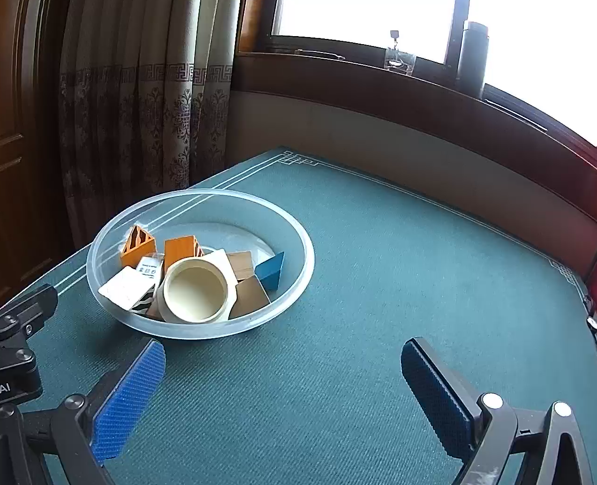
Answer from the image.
> Estimate the distance between the camera and the spot at (229, 364).
About 20.4 cm.
> Depth comparison between the orange block at (180, 250) and the green mat at (424, 278): which is farther?
The green mat.
> The blue block at (272, 271) and the dark bottle at (473, 53): which one is nearer to the camera?
The blue block.
> Compute the norm of the vector from the dark bottle at (473, 53) to the orange block at (180, 250).
About 67.6 cm.
> What is the Euclidean distance between the spot at (272, 30) and the green mat at (424, 278)?
About 76.6 cm.
> quick check: the cream round tub at (197, 292) or the orange striped wedge at (138, 247) closer to cam?
The cream round tub.
> Compared with the spot at (272, 30), is the spot at (404, 263) farther from the camera?
No.
